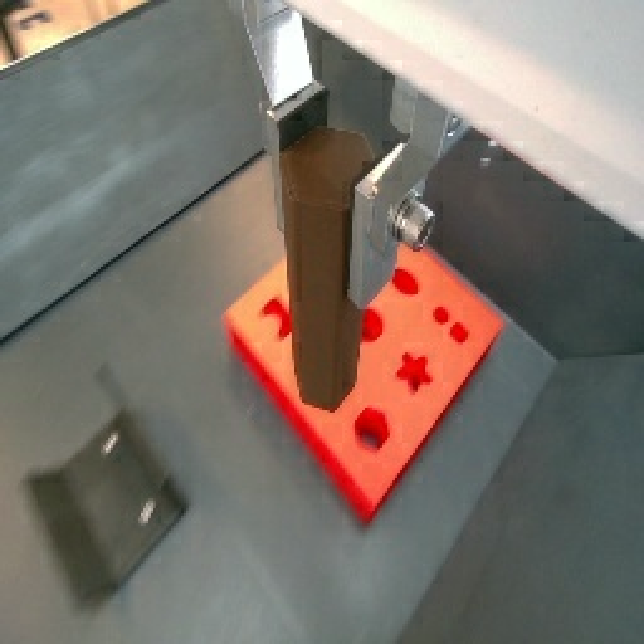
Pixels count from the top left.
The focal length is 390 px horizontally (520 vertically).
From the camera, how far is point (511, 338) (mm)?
502 mm
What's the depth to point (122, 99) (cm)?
54.4 cm
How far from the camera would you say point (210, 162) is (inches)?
24.0 in
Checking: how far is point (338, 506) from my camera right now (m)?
0.409 m
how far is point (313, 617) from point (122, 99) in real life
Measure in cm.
54.6 cm
